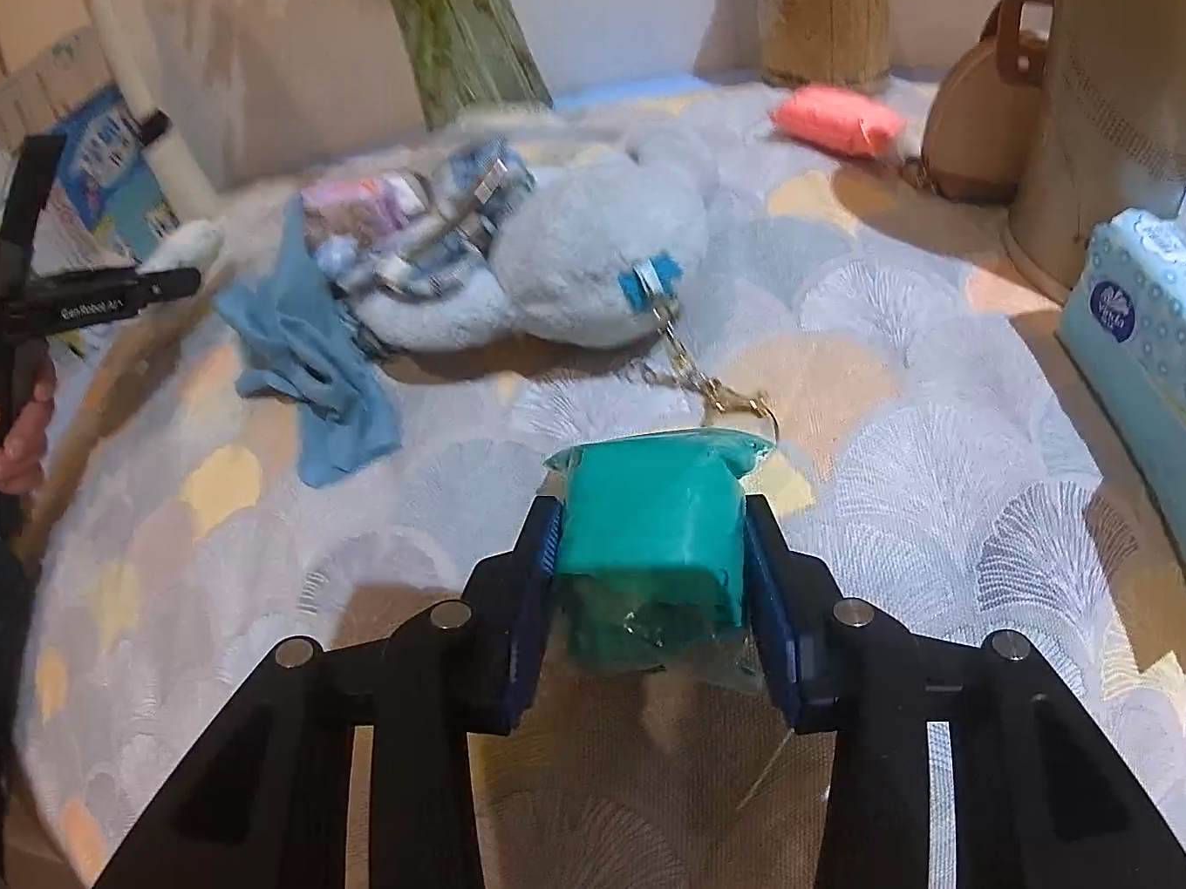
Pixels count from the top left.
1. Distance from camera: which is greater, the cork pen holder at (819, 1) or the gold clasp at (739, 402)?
The farther one is the cork pen holder.
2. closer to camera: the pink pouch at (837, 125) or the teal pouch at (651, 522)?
Going with the teal pouch.
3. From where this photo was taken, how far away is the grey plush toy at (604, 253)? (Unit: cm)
I'd say 13.7 cm.
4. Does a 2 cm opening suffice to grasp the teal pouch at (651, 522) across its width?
Nope.
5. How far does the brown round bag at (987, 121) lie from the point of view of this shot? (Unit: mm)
Estimated at 172 mm.
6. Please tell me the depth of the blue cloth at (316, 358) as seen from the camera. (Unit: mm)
Its depth is about 158 mm.
